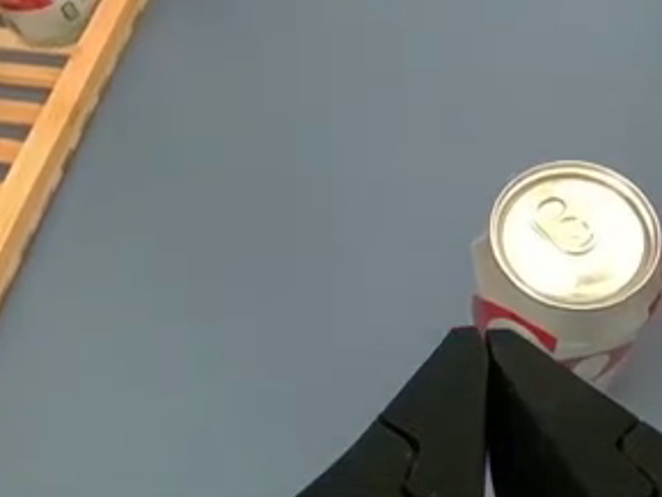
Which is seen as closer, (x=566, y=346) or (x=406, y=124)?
(x=566, y=346)

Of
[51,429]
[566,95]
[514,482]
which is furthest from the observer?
[566,95]

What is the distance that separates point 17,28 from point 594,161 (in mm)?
338

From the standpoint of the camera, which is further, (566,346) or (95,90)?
(95,90)

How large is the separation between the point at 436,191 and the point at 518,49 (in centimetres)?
10.9

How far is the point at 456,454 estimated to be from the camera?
0.07m

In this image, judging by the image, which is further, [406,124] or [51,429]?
[406,124]

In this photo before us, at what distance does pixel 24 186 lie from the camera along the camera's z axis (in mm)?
387

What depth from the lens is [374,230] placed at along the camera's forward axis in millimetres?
375

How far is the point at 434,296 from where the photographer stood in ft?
1.16

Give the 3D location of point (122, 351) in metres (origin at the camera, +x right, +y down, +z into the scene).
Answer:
(-0.096, 0.048, 0.361)

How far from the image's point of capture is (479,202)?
14.74 inches

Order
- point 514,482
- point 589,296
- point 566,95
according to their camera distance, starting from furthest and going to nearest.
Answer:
point 566,95 → point 589,296 → point 514,482

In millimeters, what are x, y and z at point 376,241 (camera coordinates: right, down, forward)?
(24, -4, 372)

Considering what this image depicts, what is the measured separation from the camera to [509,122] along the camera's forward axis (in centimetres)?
39.6

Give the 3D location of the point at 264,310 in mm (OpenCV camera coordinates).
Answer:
(-31, 29, 362)

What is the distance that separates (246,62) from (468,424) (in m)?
0.39

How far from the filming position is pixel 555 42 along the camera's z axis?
1.375ft

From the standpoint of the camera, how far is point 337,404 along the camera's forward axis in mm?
336

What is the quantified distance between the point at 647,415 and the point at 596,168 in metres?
0.14

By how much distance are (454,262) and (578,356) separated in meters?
0.13

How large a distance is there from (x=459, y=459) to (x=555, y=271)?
0.561 feet

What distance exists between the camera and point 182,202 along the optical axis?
39.6 centimetres
